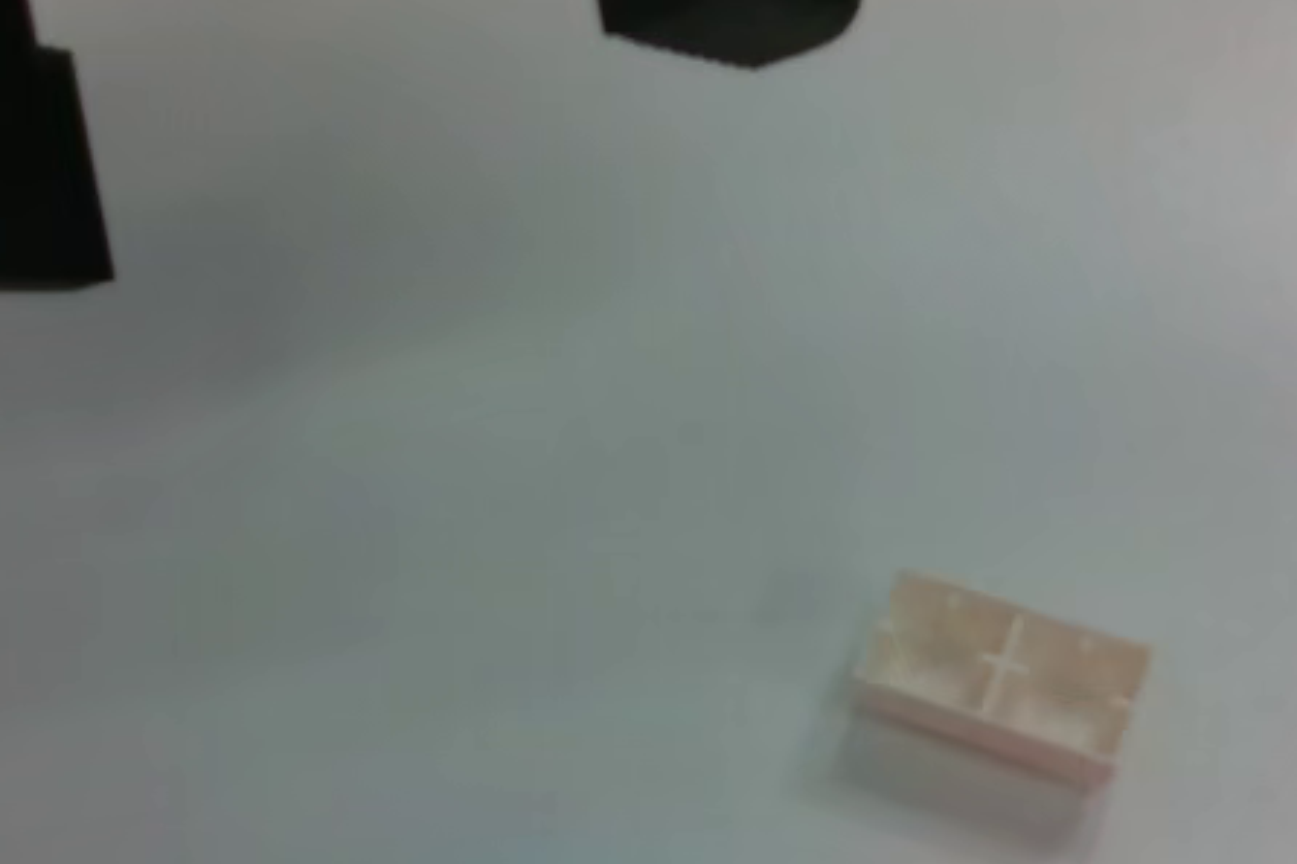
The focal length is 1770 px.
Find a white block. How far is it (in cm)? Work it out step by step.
Pixel: (961, 664)
Endpoints: (873, 639), (1128, 721)
Span in pixels = sqrt((1128 - 873)^2 + (721 - 639)^2) = 268 px
Real span ≈ 2.9 cm
Depth = focal length * real span / span in pixels = 1770 * 2.9 / 268 = 19.2 cm
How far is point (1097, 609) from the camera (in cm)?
21.8
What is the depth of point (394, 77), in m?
0.259
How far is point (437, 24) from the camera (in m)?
0.261
